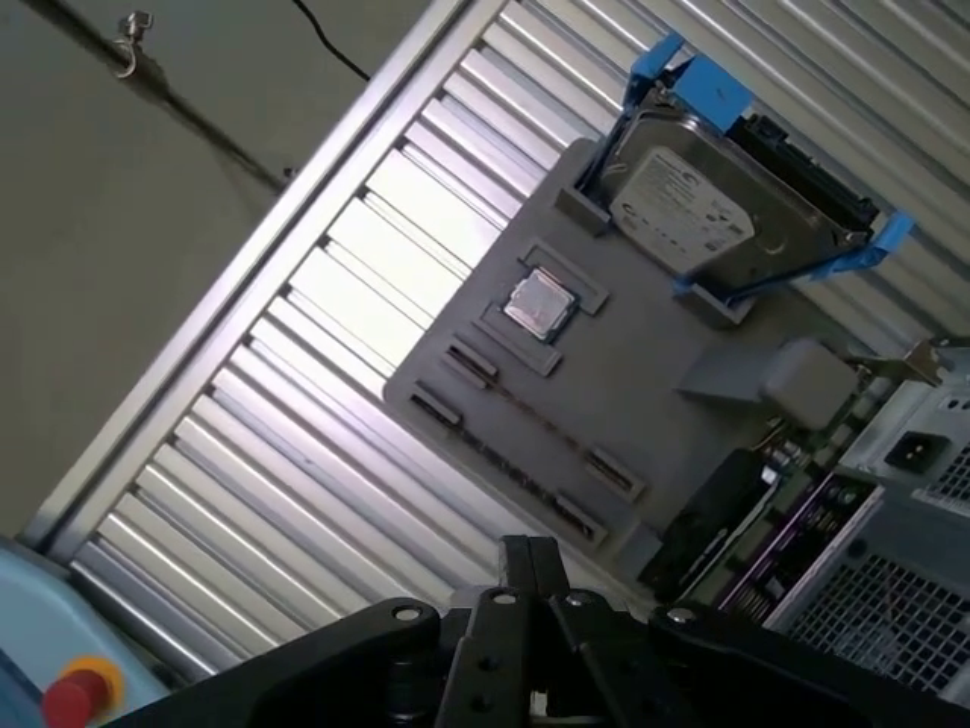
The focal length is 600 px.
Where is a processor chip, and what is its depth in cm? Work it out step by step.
Location: (540, 304)
Opposite edges: (518, 287), (564, 323)
Size in pixels = sqrt((564 - 518)^2 + (323 - 287)^2) = 58 px
Real size: about 3.5 cm
Distance from the camera = focal length * real size / size in pixels = 600 * 3.5 / 58 = 36.2 cm
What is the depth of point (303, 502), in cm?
37.9
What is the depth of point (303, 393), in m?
0.378
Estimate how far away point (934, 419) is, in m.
0.345
